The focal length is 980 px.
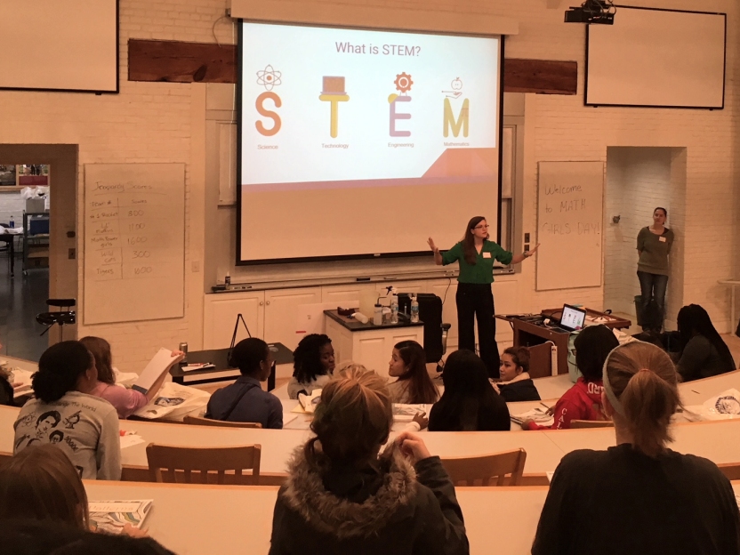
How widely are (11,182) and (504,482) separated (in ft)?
49.4

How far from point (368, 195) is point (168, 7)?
8.18ft

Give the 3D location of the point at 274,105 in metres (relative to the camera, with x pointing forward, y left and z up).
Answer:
(8.96, 0.87, 1.56)

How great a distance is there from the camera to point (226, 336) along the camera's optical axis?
9.05m

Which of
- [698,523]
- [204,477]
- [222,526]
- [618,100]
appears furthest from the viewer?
[618,100]

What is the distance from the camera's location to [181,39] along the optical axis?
8649mm

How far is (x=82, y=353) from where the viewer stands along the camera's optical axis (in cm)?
370

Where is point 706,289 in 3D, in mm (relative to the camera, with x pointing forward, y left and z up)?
(11102, -3881, -139)

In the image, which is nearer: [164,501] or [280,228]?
[164,501]

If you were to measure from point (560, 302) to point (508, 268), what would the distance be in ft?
2.70

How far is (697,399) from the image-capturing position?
5.35 m

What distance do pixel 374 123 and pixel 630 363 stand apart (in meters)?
7.25

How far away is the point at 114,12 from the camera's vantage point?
8.38 metres

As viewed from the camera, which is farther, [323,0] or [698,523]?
[323,0]

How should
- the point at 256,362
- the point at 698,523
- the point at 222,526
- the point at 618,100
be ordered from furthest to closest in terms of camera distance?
the point at 618,100, the point at 256,362, the point at 222,526, the point at 698,523

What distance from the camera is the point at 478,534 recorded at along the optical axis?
2.77 metres

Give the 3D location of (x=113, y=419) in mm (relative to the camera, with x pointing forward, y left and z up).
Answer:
(3674, 946, -524)

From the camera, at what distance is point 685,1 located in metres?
10.6

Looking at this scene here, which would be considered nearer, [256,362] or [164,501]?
[164,501]

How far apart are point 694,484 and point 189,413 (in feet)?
11.0

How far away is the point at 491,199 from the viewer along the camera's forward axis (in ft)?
32.8

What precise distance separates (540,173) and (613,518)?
8.17m

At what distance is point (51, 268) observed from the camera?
9380mm
